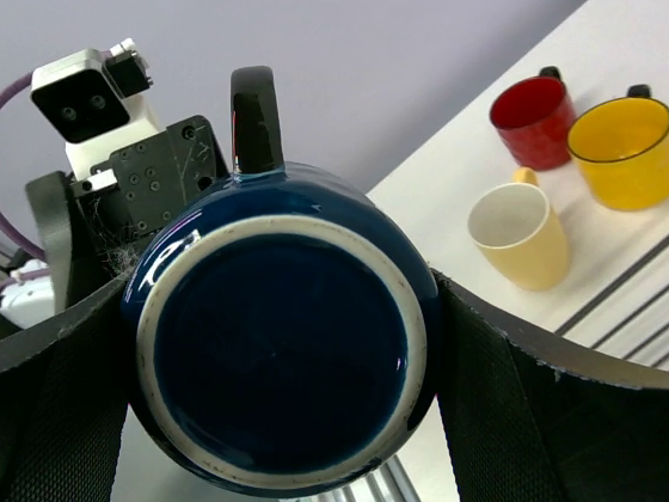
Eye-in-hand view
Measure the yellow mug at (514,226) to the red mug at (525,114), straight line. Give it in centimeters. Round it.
18 cm
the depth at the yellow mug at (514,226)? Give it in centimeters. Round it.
50 cm
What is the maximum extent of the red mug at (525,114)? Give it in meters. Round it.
0.12 m
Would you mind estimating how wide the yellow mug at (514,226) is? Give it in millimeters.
73 mm
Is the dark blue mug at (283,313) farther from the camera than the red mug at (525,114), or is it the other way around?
the red mug
